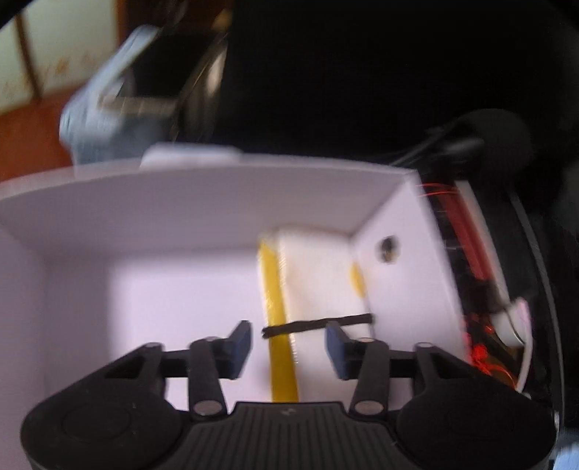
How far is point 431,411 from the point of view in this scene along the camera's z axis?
48 millimetres

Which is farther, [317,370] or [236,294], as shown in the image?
[236,294]

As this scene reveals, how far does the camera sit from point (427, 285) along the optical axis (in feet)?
0.486

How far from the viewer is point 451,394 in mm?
52

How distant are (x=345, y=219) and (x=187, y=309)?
131 millimetres

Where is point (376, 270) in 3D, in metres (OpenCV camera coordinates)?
(0.063, 0.025, 0.191)

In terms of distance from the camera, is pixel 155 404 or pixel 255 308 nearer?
pixel 155 404

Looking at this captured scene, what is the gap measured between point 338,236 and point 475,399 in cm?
16.9

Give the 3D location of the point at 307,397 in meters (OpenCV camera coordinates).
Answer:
(0.012, 0.107, 0.159)

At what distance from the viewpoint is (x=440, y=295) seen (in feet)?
0.451

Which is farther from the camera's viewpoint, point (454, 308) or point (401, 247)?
point (401, 247)

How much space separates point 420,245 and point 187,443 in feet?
0.519

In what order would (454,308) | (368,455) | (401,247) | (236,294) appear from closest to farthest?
1. (368,455)
2. (454,308)
3. (401,247)
4. (236,294)

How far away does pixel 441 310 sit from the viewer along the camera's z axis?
135 millimetres

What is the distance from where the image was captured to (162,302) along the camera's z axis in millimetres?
176

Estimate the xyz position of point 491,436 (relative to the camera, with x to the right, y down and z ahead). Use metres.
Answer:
(0.044, 0.042, 0.034)

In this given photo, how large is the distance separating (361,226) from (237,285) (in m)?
0.105

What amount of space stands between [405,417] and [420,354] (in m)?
0.036

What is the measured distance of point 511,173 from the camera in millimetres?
223

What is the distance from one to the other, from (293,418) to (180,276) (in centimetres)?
15.9

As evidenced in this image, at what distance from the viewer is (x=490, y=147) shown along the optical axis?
227mm

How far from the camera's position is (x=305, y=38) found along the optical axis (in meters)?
0.202

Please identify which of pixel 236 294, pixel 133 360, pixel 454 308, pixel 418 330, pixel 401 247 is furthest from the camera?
pixel 236 294
